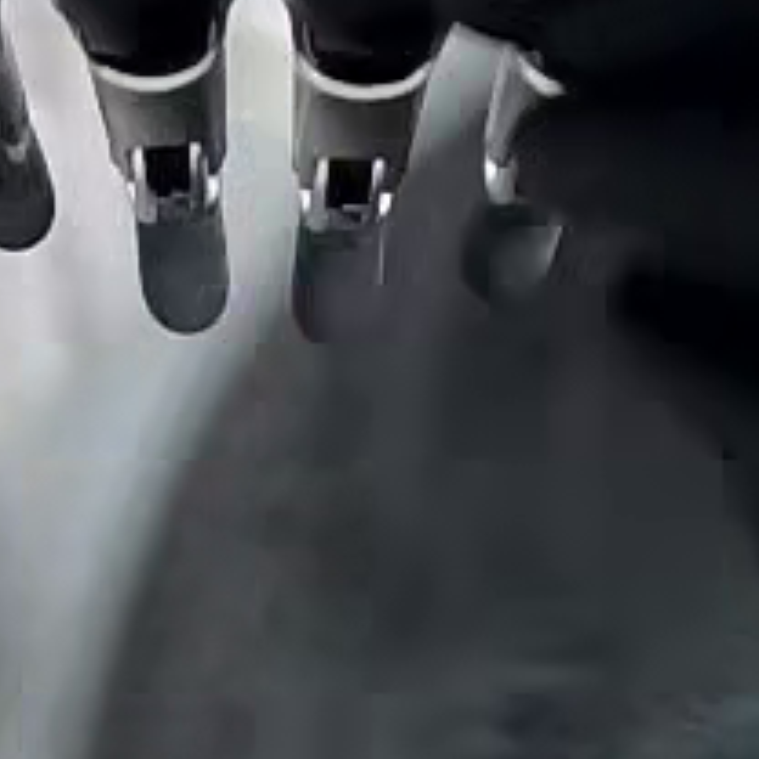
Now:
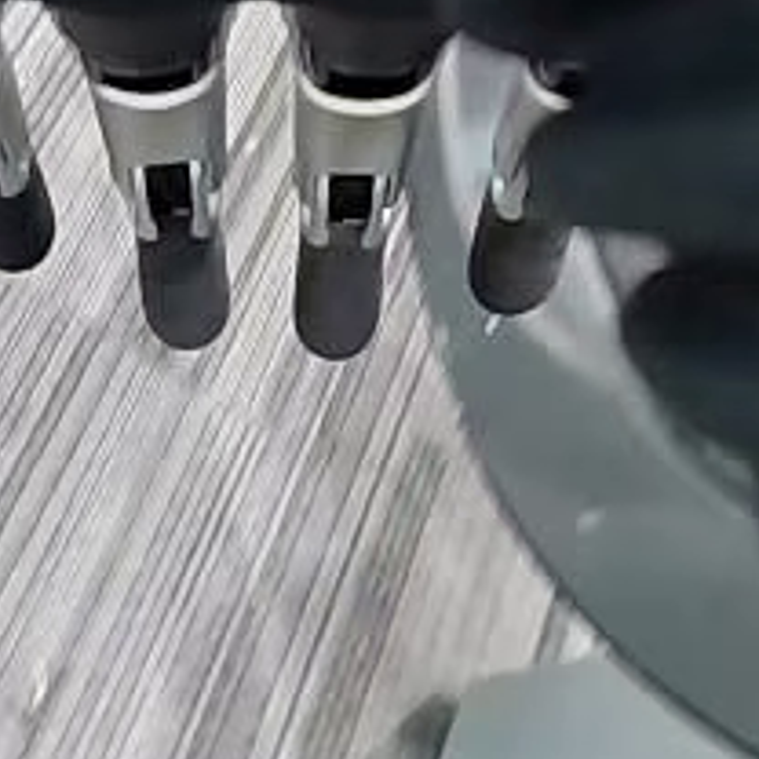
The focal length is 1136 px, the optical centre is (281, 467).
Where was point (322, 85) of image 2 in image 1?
on the gripper
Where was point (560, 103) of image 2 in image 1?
on the gripper
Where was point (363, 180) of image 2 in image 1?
on the gripper
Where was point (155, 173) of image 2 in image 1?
on the gripper
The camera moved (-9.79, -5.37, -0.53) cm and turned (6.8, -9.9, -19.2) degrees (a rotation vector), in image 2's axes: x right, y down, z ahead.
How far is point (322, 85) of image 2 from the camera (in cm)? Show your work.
Match in image 1: it moves with the camera, so can't triangulate
Depth ≈ 13.1 cm
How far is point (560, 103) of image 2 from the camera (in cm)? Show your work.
Match in image 1: it moves with the camera, so can't triangulate
Depth ≈ 7.8 cm
